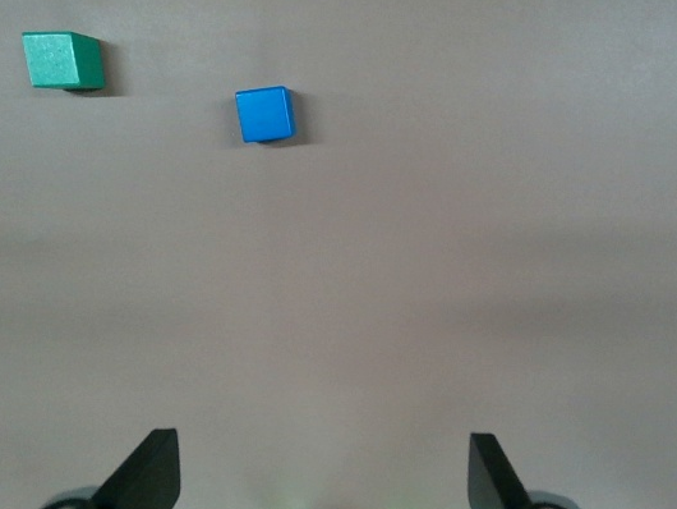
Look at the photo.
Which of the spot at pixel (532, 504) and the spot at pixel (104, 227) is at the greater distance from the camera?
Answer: spot at pixel (104, 227)
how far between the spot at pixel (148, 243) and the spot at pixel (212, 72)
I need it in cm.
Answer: 21
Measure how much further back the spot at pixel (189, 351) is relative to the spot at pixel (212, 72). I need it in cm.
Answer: 9
